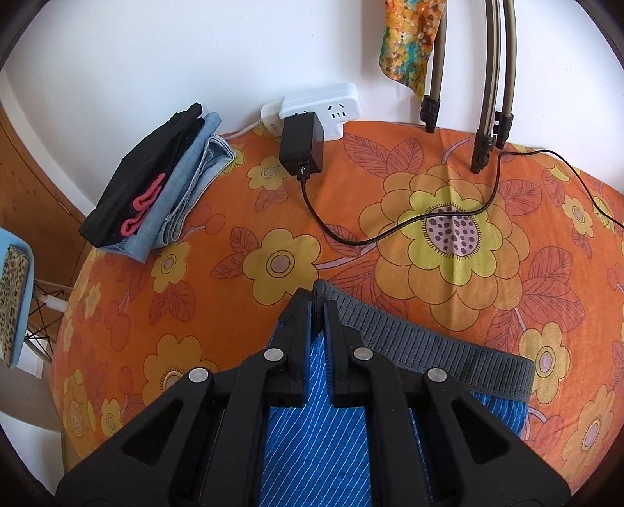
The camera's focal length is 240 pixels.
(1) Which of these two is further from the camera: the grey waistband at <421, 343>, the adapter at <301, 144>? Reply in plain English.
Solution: Out of the grey waistband at <421, 343> and the adapter at <301, 144>, the one further from the camera is the adapter.
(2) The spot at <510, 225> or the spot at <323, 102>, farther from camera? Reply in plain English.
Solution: Of the spot at <510, 225> and the spot at <323, 102>, the camera is farther from the spot at <323, 102>.
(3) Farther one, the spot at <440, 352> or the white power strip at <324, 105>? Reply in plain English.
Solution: Checking the spot at <440, 352> against the white power strip at <324, 105>, the farther from the camera turns out to be the white power strip at <324, 105>.
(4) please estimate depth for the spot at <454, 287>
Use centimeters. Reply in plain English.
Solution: The spot at <454, 287> appears at a camera distance of 16.7 centimeters.
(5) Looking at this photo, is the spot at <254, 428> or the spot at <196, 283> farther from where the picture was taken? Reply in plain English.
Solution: Comparing the spot at <196, 283> and the spot at <254, 428>, the more distant object is the spot at <196, 283>.
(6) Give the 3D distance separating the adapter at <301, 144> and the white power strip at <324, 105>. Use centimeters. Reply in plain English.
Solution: A straight line from the adapter at <301, 144> to the white power strip at <324, 105> would be 6.0 centimeters long.
